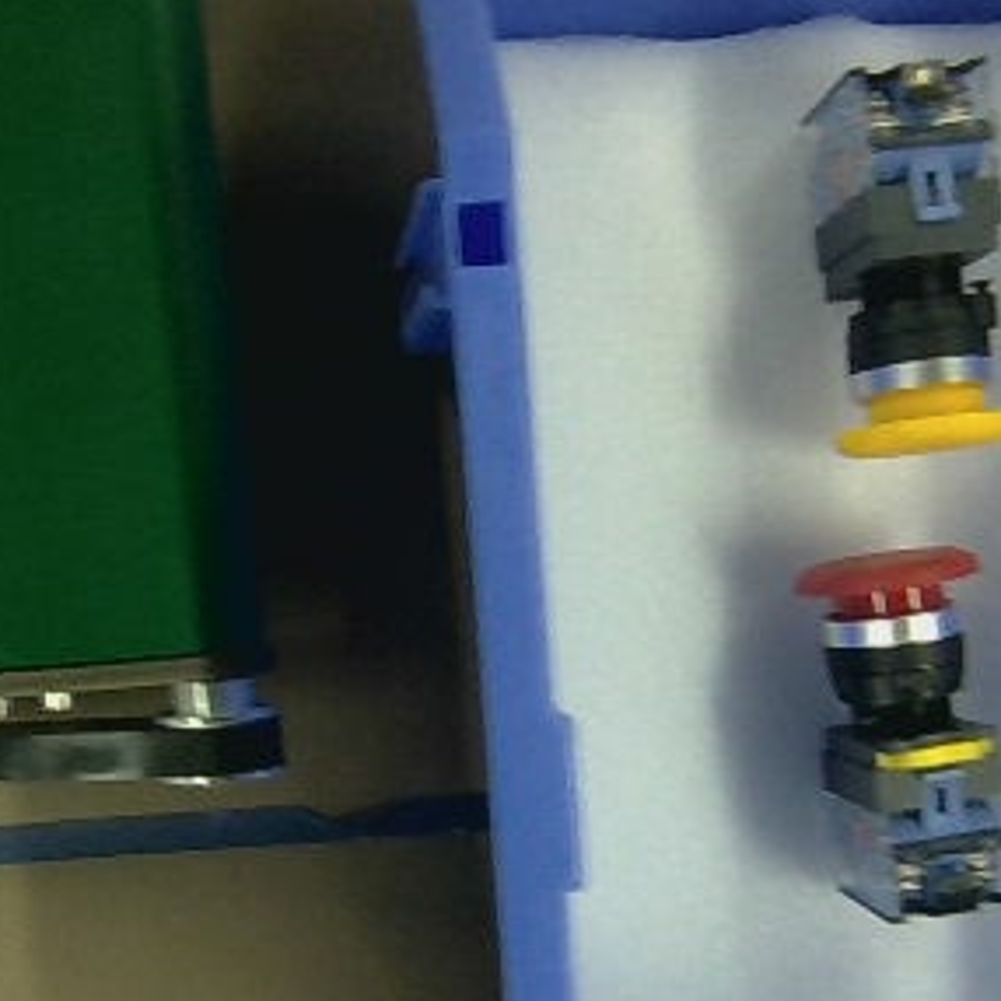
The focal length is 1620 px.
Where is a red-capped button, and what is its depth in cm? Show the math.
Position in the image: (883, 582)
Endpoints: (800, 594), (974, 573)
Size in pixels = √((974 − 800)² + (594 − 573)²) = 175 px
Physical size ≈ 3.7 cm
Distance = focal length × physical size ÷ size in pixels = 1620 × 3.7 ÷ 175 = 34.3 cm
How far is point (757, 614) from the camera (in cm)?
39.3
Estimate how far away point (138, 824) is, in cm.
40.8
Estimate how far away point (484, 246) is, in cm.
27.3
